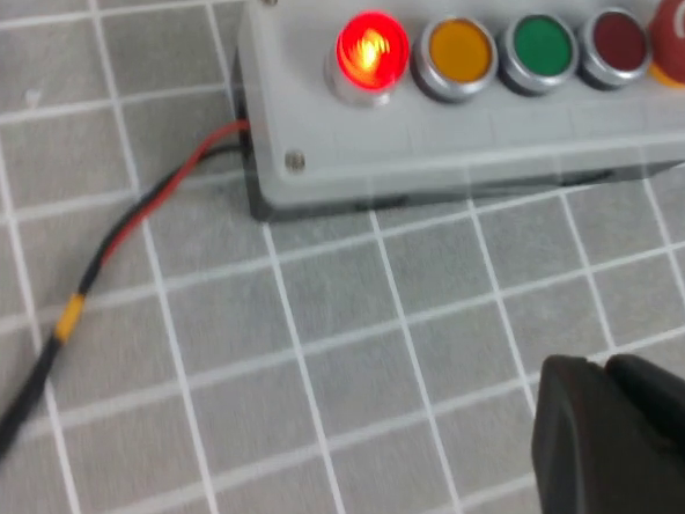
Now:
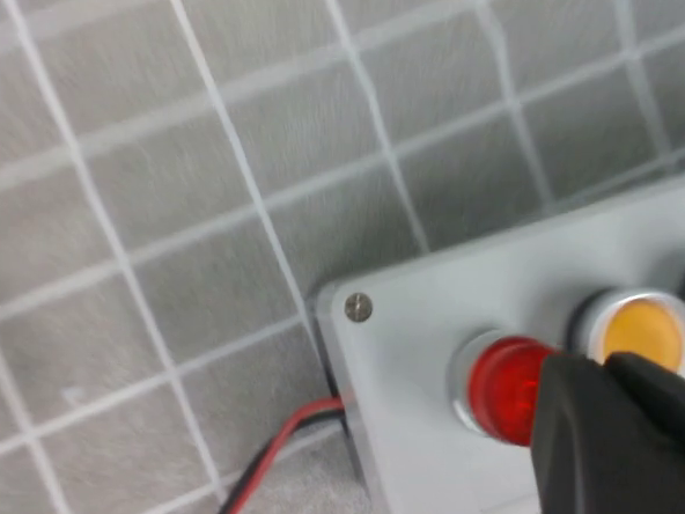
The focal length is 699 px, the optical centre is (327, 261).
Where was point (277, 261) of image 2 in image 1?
[213, 41]
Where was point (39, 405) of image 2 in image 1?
[5, 100]
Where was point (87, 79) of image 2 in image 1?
out of view
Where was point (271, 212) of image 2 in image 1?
[215, 6]
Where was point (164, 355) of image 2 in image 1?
[112, 87]
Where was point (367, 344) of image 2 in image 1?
[271, 23]
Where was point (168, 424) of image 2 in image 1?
[105, 139]
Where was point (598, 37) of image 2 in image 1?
out of view
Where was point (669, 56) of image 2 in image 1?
out of view
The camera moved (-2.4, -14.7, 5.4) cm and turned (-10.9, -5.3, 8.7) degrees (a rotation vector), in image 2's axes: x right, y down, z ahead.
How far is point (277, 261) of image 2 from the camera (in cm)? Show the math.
In image 1: (213, 41)
Lens distortion: small
With the camera's turn undone = (213, 41) rotated by (10.9, 5.3, -8.7) degrees = (228, -95)
Shift in y = -95 - 261 = -356 px
Pixels from centre = -95 - 261 = -356 px
Depth = (focal length · move down - pixels from centre · move ahead) / shift = (699 · (-14.7) - (-356) · 5.4) / (-356) = (-10275.3 - (-1922.4)) / (-356) = -8352.9 / (-356) = 23.5 cm
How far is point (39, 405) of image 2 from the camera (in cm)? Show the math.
In image 1: (5, 100)
Lens distortion: small
With the camera's turn undone = (5, 100) rotated by (10.9, 5.3, -8.7) degrees = (34, 10)
Shift in y = 10 - 405 = -395 px
Pixels from centre = 10 - 261 = -251 px
Depth = (focal length · move down - pixels from centre · move ahead) / shift = (699 · (-14.7) - (-251) · 5.4) / (-395) = (-10275.3 - (-1355.4)) / (-395) = -8919.9 / (-395) = 22.6 cm
